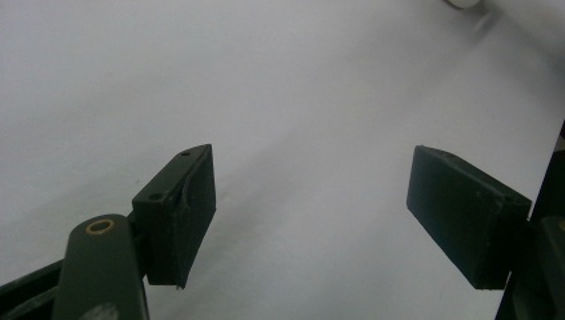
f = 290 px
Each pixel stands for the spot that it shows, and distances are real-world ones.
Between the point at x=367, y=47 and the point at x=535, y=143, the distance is 17.0cm.
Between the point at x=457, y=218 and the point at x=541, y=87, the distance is 31.1cm.
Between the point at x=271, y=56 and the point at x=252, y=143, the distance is 7.1cm.
